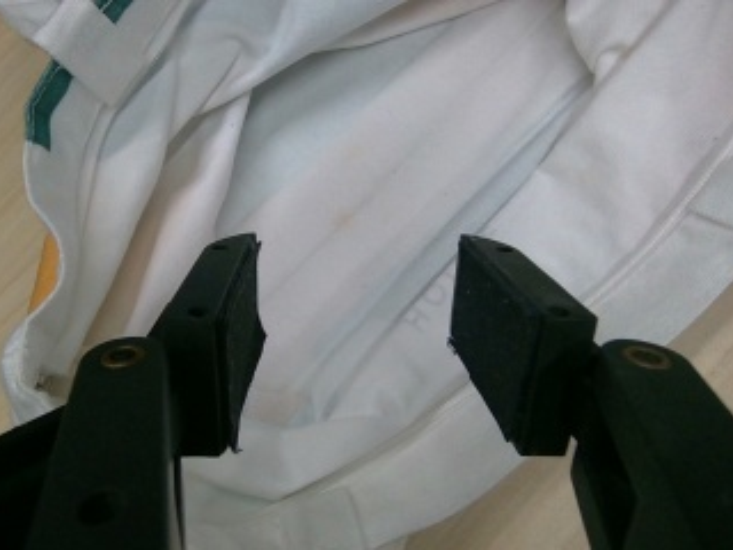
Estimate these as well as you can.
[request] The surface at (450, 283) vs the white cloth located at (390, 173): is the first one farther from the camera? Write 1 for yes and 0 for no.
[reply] 0
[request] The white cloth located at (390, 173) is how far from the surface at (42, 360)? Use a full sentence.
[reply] Measured point to point, the surface at (42, 360) and the white cloth located at (390, 173) are 6.2 inches apart.
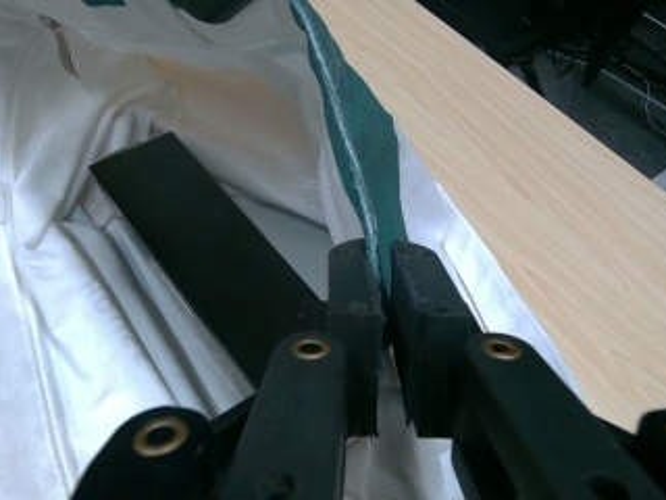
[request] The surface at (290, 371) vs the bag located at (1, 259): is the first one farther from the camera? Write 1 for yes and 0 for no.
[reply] 0
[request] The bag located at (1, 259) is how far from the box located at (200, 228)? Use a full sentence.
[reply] Measured point to point, the box located at (200, 228) and the bag located at (1, 259) are 4.1 inches apart.
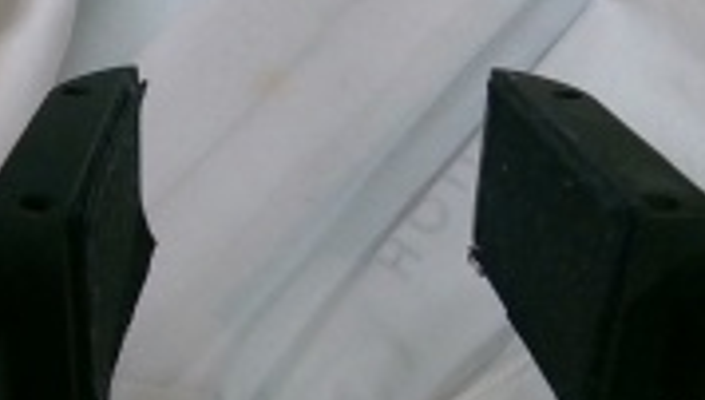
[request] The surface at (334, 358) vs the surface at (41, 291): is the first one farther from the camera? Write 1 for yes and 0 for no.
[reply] 1
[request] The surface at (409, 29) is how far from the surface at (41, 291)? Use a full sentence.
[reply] Measured point to point, the surface at (41, 291) and the surface at (409, 29) are 6.4 inches apart.
